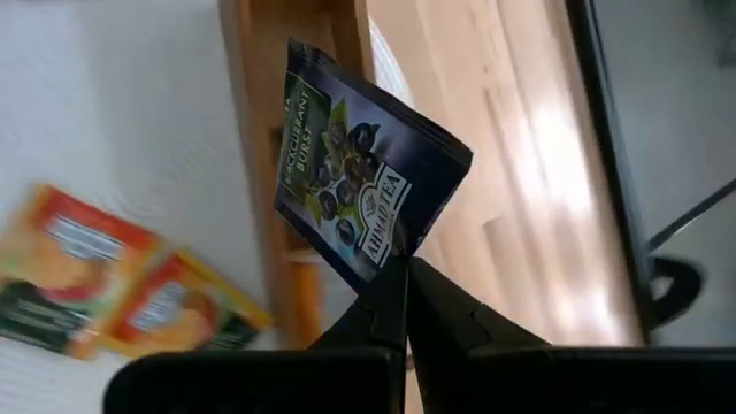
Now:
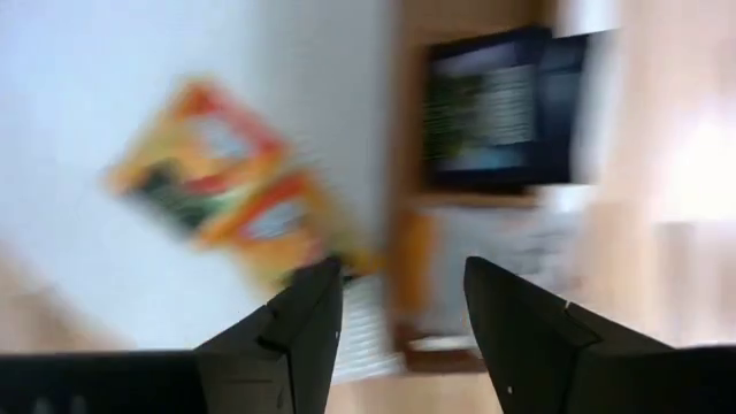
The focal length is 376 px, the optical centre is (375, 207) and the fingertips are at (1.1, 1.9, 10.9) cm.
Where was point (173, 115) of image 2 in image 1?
[16, 228]
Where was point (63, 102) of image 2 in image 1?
out of view
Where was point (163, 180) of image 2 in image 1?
[16, 299]
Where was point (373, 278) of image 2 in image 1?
[269, 334]
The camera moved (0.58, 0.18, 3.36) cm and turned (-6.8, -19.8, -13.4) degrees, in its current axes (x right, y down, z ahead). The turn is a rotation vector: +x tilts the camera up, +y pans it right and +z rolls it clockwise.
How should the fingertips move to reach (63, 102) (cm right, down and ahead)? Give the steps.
Same point in image 1: out of view, so can't triangulate
Estimated depth ~ 19.5 cm
Right of the camera ~ -16.4 cm
Down from the camera ~ -5.5 cm
From the fingertips = (right, down, depth) - fingertips = (-16.4, -5.5, 19.5) - (1.1, 1.9, 10.9) = (-17.5, -7.4, 8.6) cm
If I closed now, would that point be between the fingertips? no
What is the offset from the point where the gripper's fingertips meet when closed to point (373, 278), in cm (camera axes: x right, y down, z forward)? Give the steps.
Same point in image 1: (269, 334)
Lens distortion: small
With the camera's turn undone = (269, 334) rotated by (6.8, 19.8, 13.4) degrees = (382, 270)
Shift in x = 382 - 373 = 9 px, too small to triangulate
Estimated depth ~ 23.0 cm
Right of the camera = (x - centre x) * depth / focal length = (373 - 375) * 23.0 / 376 = -0.1 cm
Down from the camera = (y - centre y) * depth / focal length = (278 - 207) * 23.0 / 376 = 4.3 cm
From the fingertips = (right, down, depth) - fingertips = (-0.1, 4.3, 23.0) - (1.1, 1.9, 10.9) = (-1.2, 2.4, 12.1) cm
If I closed now, would that point be between the fingertips? no
